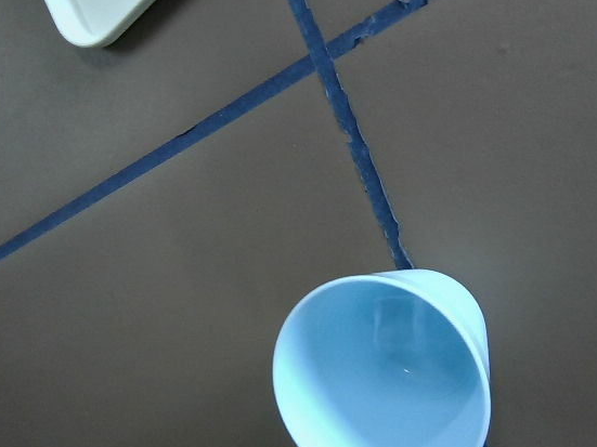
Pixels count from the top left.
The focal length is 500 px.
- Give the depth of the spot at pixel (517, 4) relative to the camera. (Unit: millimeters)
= 214
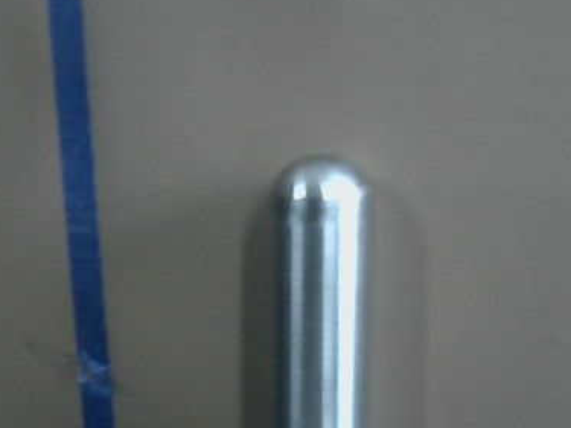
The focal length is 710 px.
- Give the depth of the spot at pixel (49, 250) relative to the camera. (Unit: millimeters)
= 201
